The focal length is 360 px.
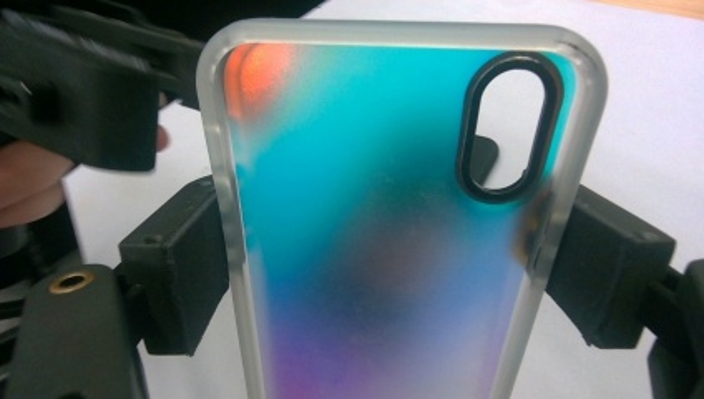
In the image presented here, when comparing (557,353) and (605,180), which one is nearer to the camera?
(557,353)

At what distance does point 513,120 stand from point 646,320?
0.758ft

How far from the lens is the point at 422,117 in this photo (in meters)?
0.061

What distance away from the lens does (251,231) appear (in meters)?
0.075

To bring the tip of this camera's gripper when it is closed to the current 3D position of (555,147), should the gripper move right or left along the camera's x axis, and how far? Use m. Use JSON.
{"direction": "right", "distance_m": 0.029}

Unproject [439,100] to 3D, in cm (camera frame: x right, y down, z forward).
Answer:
(1.5, -1.6, 6.0)

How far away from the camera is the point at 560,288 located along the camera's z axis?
0.077 m

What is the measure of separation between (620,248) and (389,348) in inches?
2.02

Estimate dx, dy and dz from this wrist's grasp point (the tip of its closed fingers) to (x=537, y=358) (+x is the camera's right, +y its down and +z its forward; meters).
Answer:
(0.083, 0.072, 0.065)

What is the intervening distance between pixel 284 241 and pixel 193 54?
97 mm

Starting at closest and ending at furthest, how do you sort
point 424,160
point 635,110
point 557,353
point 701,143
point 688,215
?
point 424,160, point 557,353, point 688,215, point 701,143, point 635,110

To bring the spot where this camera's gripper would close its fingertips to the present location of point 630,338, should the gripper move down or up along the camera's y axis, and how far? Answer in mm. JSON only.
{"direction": "down", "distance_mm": 21}

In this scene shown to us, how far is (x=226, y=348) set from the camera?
0.229 meters

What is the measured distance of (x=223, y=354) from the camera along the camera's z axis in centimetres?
22.7

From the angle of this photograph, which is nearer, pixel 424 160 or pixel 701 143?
pixel 424 160

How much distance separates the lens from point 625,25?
11.75 inches

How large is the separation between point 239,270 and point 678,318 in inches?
3.26

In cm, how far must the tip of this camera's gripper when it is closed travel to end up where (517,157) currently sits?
18.0

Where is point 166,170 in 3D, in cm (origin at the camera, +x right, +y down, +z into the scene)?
(-18.6, -2.9, 36.3)

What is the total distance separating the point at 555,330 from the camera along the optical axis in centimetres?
18.2

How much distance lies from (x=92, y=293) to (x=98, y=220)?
35.6 centimetres

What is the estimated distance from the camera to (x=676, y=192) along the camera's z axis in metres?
0.206

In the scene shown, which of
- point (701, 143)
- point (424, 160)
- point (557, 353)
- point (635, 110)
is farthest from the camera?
point (635, 110)

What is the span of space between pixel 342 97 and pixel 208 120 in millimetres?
27

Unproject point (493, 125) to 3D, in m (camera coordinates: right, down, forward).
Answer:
(0.109, -0.056, 0.275)

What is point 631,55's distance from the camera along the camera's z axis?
10.92 inches

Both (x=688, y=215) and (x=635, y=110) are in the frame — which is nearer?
(x=688, y=215)
